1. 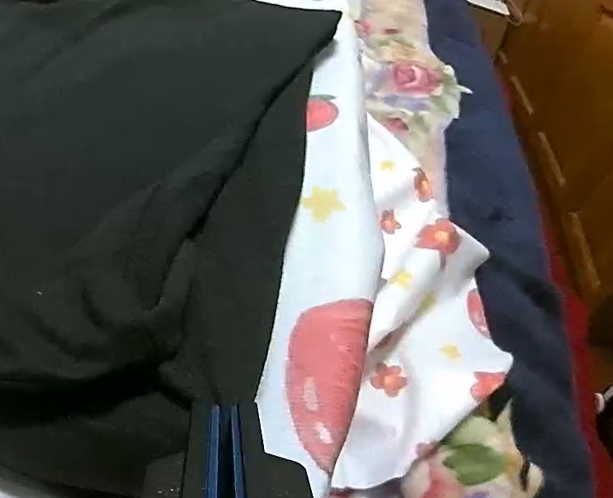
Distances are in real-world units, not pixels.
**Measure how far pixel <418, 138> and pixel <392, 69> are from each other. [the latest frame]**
Estimated: 8.0 in.

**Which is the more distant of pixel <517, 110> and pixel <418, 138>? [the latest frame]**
It's pixel <517, 110>.

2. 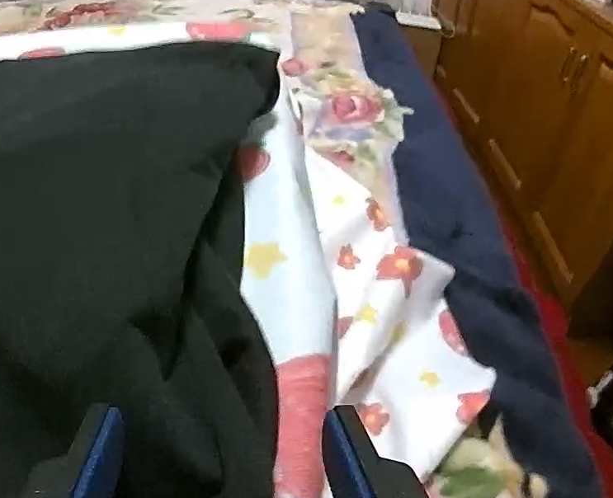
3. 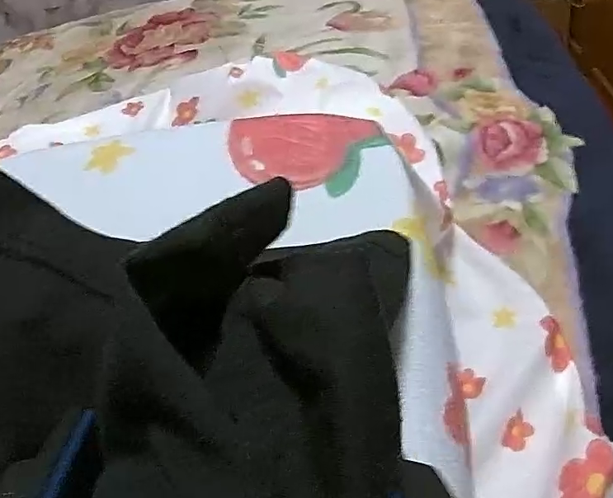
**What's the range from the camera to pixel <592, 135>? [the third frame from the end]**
Roughly 50.2 in from the viewpoint.

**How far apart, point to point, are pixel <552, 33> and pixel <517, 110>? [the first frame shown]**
approx 13.8 in

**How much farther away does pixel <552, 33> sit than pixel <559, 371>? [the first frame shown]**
40.0 in.

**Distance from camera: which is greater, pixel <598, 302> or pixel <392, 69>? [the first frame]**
Pixel <598, 302> is the more distant one.

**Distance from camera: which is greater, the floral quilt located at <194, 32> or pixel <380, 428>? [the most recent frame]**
I'd go with the floral quilt located at <194, 32>.

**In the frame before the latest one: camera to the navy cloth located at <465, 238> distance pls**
Roughly 27.5 in.

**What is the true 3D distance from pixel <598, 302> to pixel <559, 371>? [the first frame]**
The distance is about 32.4 in.

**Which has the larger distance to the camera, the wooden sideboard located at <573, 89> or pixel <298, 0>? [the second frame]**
Pixel <298, 0> sits farther back.

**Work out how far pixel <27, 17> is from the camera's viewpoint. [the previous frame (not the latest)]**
Close to 47.1 in.

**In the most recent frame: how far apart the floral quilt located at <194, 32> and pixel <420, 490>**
Somewhere around 47.0 in.

